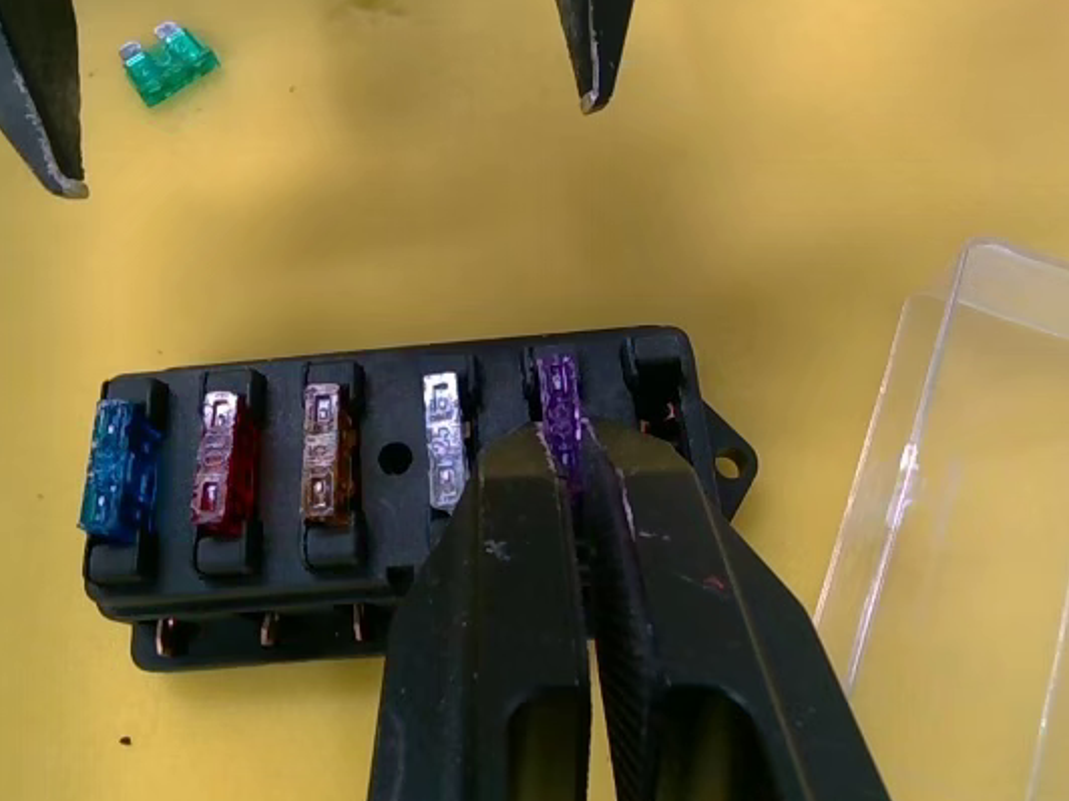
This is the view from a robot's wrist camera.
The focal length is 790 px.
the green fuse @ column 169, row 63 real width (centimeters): 1.7
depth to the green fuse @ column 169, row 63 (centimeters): 16.3
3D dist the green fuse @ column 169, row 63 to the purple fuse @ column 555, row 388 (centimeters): 11.6
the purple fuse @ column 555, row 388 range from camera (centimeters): 10.7
